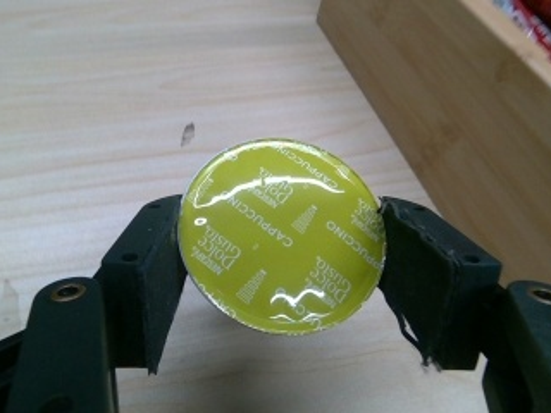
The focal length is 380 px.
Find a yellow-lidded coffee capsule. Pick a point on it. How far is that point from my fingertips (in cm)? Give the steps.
Where the fingertips would meet: at (283, 231), depth ≈ 11.4 cm
Yellow-lidded coffee capsule: at (283, 236), depth ≈ 8.2 cm
Ahead = object depth - fingertip depth = 8.2 - 11.4 = -3.2 cm
Right of the fingertips ≈ -0.3 cm
Down from the fingertips ≈ -0.1 cm
Straight-line distance = √(ahead² + right² + down²) = √((-3.2)² + (-0.3)² + (-0.1)²) = 3.2 cm
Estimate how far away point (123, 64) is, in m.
0.22
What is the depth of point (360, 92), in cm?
22.7
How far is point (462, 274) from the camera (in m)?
0.07
